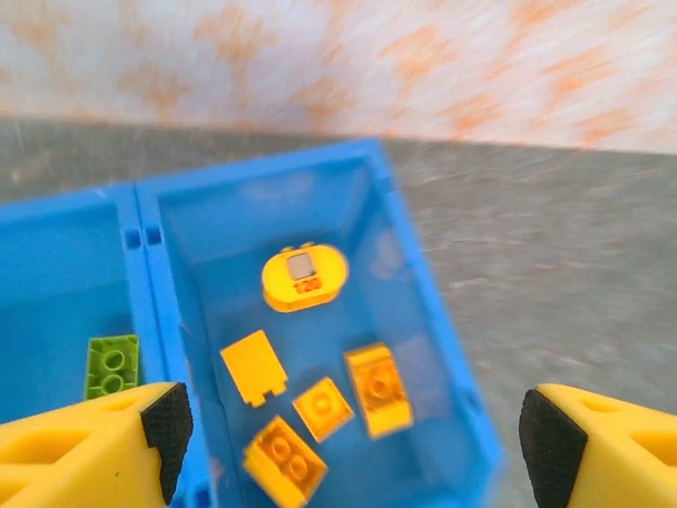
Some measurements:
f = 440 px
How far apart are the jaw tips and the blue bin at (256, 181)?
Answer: 20.3 cm away.
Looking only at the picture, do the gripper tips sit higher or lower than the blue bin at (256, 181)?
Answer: In the picture, the gripper tips appear lower than the blue bin at (256, 181).
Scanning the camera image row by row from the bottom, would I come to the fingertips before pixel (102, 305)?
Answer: Yes.
